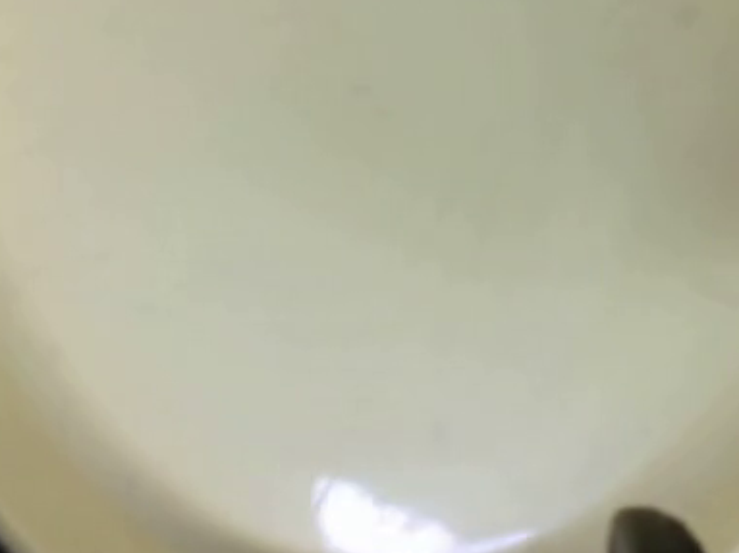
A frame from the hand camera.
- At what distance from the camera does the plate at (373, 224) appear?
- 19.7cm
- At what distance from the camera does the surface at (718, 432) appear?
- 17.1cm
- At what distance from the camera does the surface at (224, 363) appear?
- 21.6cm
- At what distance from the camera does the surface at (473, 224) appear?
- 18.8cm
